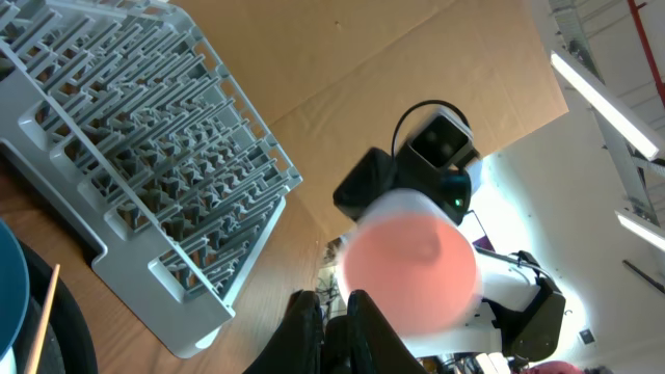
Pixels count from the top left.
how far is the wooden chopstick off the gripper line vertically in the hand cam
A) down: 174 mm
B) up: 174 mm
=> A
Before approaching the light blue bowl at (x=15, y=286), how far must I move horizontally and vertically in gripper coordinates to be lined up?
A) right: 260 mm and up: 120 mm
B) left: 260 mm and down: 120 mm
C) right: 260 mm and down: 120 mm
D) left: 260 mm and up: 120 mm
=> B
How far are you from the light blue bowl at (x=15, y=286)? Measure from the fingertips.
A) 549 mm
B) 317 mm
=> B
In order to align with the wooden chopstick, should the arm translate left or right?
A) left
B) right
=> A
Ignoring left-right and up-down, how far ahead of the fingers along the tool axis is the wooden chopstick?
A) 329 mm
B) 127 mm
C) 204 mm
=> B
